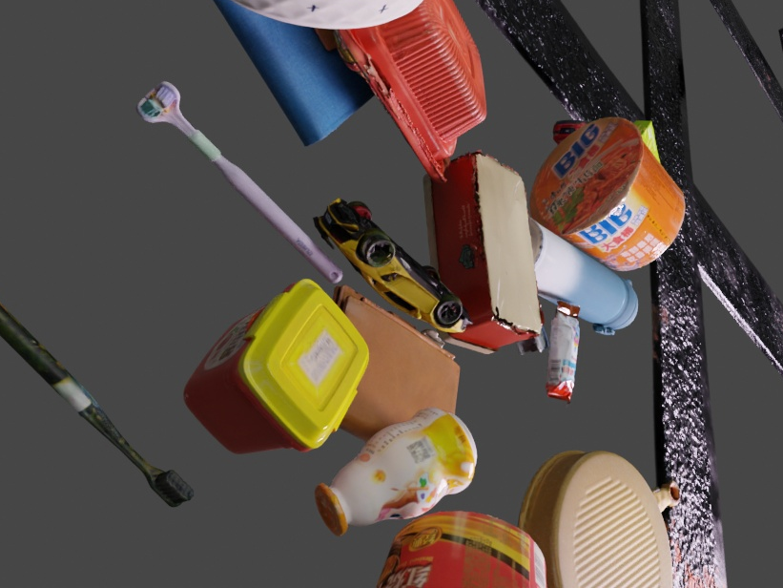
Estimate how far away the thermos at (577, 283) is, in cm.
92.8
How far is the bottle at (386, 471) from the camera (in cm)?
59.2
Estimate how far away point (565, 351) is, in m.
0.870
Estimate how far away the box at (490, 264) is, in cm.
79.5
